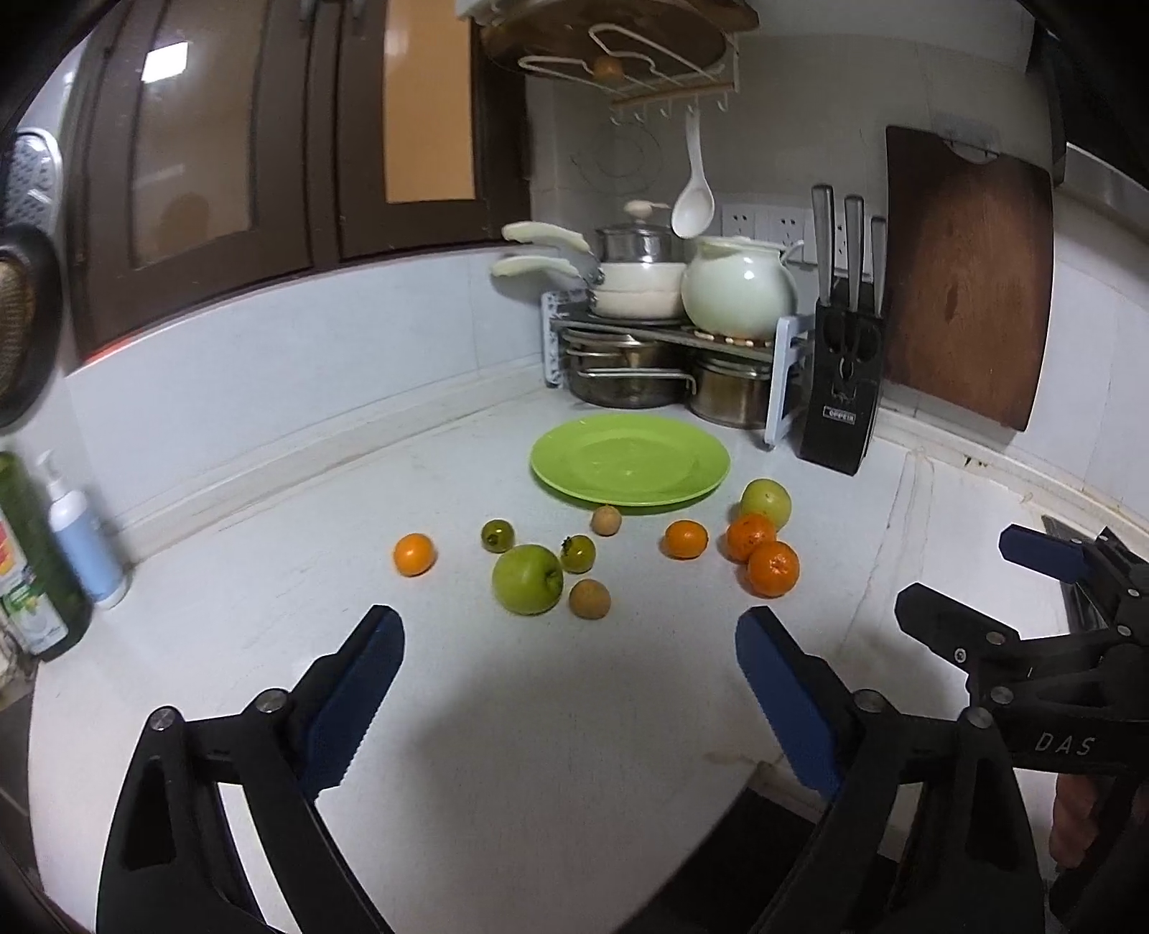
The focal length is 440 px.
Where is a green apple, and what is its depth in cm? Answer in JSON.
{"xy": [527, 579], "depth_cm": 28.8}
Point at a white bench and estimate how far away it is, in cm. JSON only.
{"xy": [518, 725], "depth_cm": 23.0}
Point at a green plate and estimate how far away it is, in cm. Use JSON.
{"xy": [630, 460], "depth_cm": 50.6}
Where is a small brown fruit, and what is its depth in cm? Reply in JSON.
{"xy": [591, 597], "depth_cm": 29.8}
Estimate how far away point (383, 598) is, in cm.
32.4
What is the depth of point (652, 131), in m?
0.538
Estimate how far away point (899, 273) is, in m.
0.430
